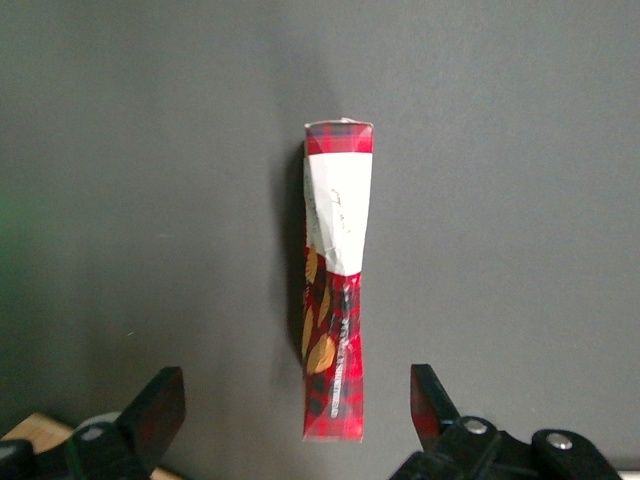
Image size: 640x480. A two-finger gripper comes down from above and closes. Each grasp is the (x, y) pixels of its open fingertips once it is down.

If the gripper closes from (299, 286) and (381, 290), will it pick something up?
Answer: Yes

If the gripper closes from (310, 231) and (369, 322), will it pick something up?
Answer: No

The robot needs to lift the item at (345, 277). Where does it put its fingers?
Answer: [[309, 283], [372, 284]]

